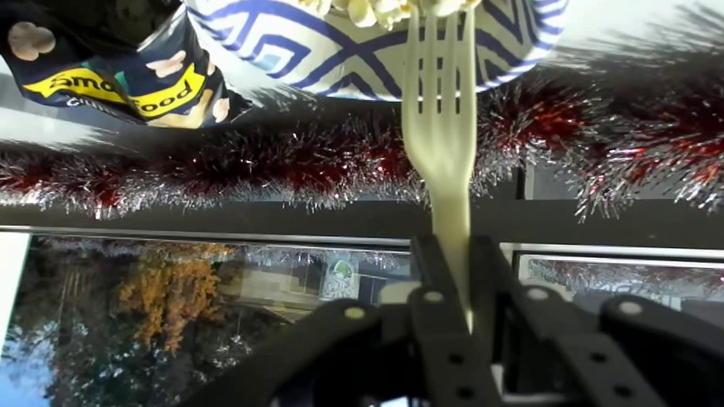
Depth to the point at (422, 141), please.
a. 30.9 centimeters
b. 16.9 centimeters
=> b. 16.9 centimeters
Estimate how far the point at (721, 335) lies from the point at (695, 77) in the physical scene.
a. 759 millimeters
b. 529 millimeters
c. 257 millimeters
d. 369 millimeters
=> c. 257 millimeters
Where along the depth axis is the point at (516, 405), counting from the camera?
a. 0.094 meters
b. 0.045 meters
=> a. 0.094 meters
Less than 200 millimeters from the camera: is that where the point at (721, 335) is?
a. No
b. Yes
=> b. Yes
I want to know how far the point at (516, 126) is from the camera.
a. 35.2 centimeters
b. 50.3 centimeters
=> a. 35.2 centimeters
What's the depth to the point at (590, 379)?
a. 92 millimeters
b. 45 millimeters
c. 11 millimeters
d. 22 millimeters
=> a. 92 millimeters
